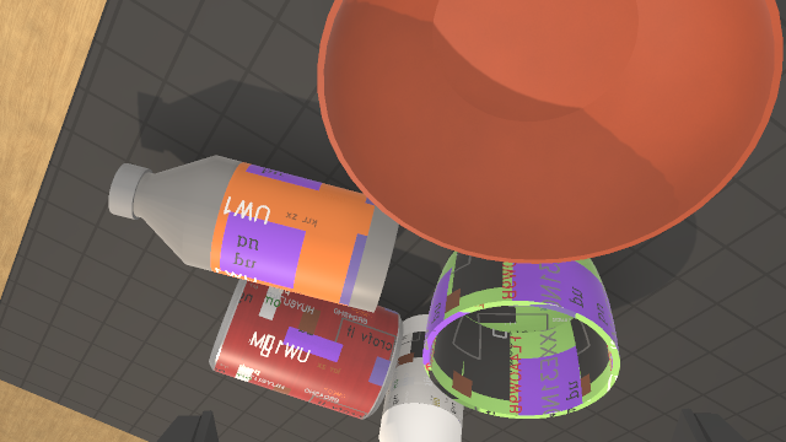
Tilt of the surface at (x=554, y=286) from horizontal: 89°
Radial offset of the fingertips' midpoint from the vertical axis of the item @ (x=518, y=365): 212 mm
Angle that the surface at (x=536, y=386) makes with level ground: 88°
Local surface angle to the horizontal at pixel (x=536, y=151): 37°
